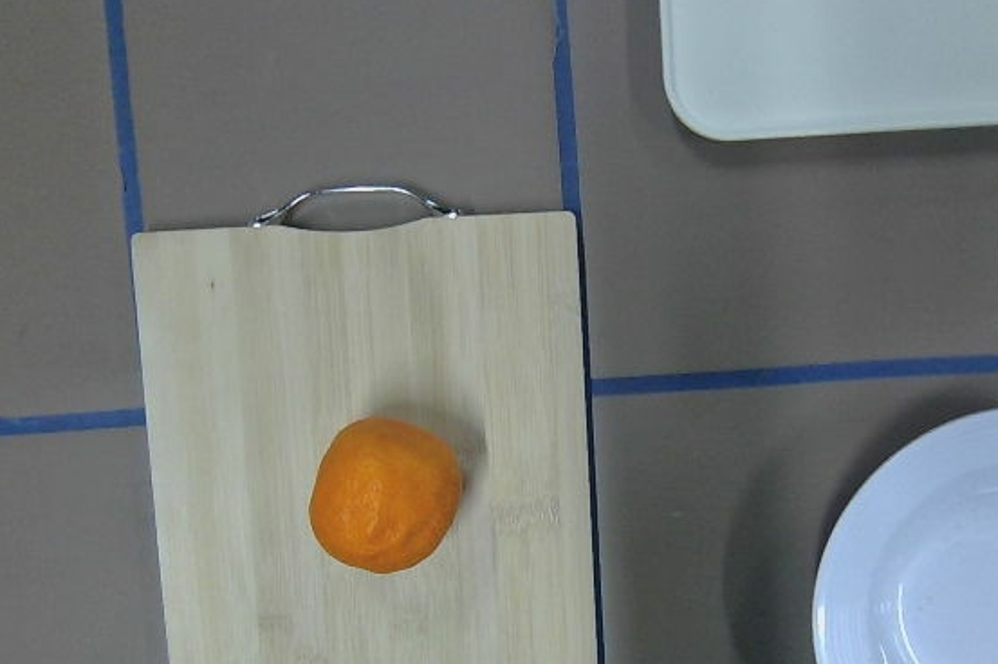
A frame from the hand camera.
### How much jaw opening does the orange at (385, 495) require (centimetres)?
About 6.9 centimetres.

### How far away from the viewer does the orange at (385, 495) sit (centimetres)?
The depth is 38.9 centimetres.

